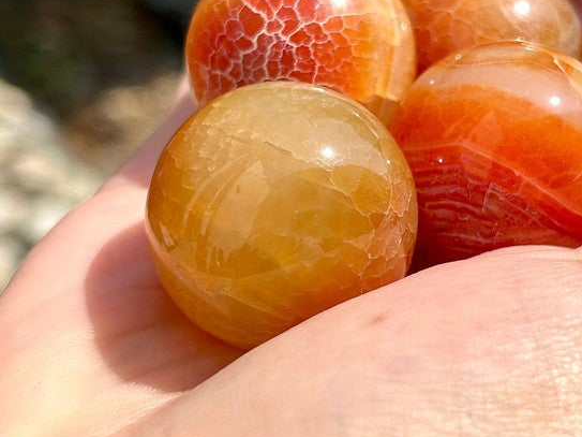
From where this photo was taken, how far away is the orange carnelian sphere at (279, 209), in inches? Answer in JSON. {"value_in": 7}
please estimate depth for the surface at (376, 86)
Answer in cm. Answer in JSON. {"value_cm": 19}
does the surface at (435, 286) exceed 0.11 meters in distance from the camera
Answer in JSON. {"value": true}
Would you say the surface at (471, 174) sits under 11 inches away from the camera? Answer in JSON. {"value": true}
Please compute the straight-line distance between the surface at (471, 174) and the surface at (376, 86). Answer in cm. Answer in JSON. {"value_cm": 2}
